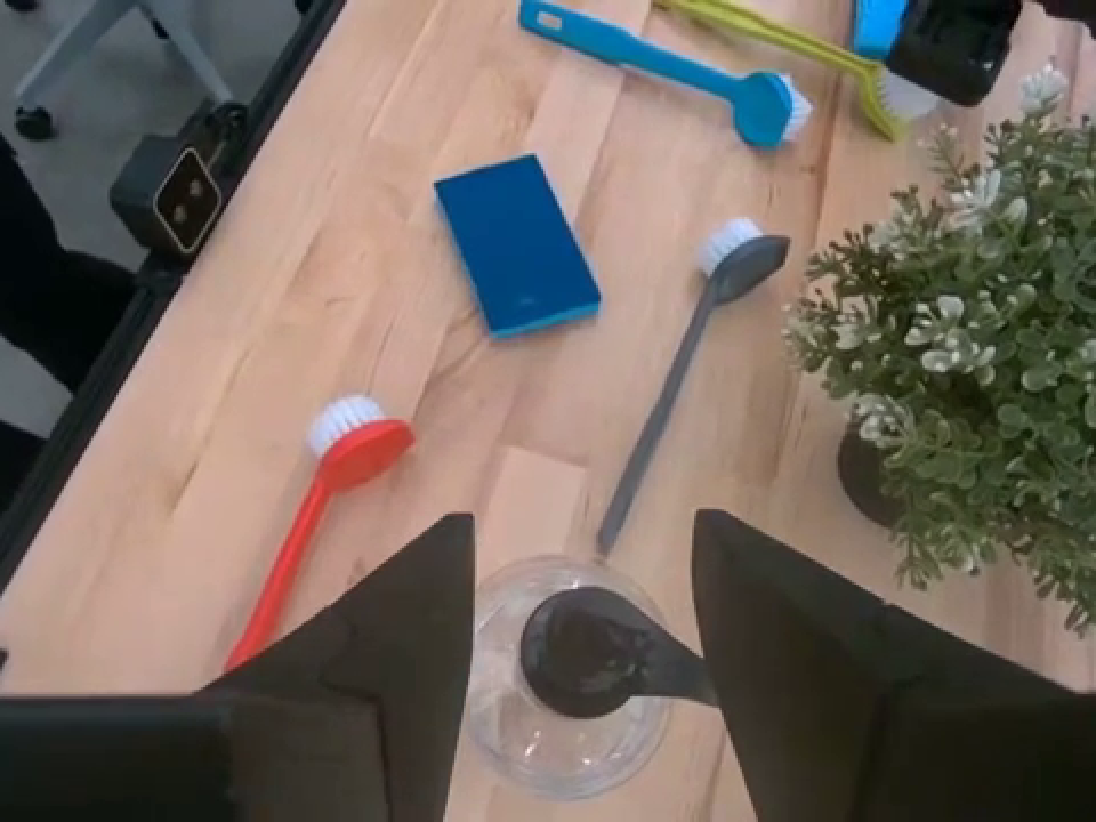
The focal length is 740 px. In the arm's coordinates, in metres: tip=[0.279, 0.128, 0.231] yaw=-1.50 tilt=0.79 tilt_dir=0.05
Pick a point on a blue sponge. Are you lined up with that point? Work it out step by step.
Blue sponge: at (537, 293)
Spot straight below the gripper: (558, 619)
Gap right in the picture ~ 0.005 m (measured in the arm's xy plane; from this camera angle, the point appears left of the landing spot)
Gap up in the picture ~ 0.199 m
Picture right, in the arm's axes = (cos(yaw), sin(yaw)) = (cos(-1.50), sin(-1.50)) = (0.071, -0.997)
Picture up, in the arm's axes = (-sin(yaw), cos(yaw)) = (0.997, 0.071)
Move = gap right * picture right + gap up * picture up = 0.005 * (0.071, -0.997) + 0.199 * (0.997, 0.071) = (0.199, 0.009) m
Goal = tip + move = (0.279, 0.128) + (0.199, 0.009) = (0.478, 0.137) m
Distance to move = sqrt(0.199**2 + 0.009**2) = 0.199 m
Lined up (within 0.02 m)? 0.199 >= 0.02, so no
